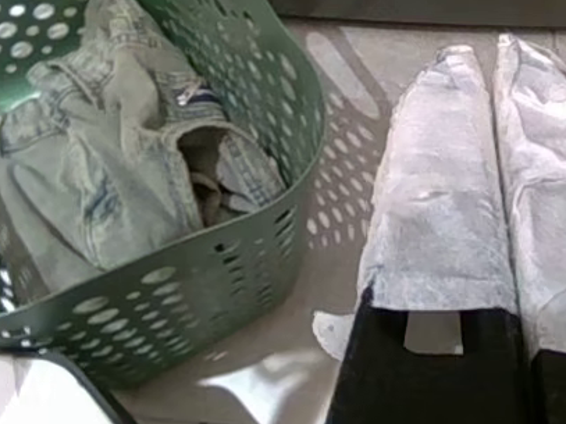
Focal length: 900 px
far object the surface at column 182, row 346 vs the surface at column 159, row 34: The surface at column 159, row 34.
estimated depth of the surface at column 118, row 139: 80 centimeters.
distance from camera to the surface at column 75, row 61: 86 centimeters.
the surface at column 2, row 141 depth from viewpoint: 85 centimeters.
viewer distance to the surface at column 205, row 125: 77 centimeters.
